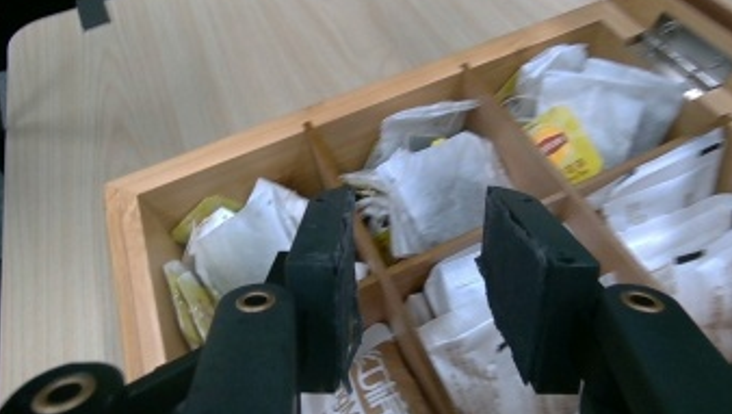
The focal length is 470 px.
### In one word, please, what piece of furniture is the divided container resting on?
Table

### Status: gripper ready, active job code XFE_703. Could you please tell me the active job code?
XFE_703

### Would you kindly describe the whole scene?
A wooden box divided into compartments sits on a light wood-grain table, filled with white bags and paper packets that look like tea. Two dark gripper fingers reach over it from the bottom of the view. A yellow tag stands out in one compartment, and a metal hinge is visible near the upper right.

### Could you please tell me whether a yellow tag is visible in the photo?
Yes, it is.

### Is it pixel <507, 213> or pixel <191, 267> that's farther from the camera?
pixel <191, 267>

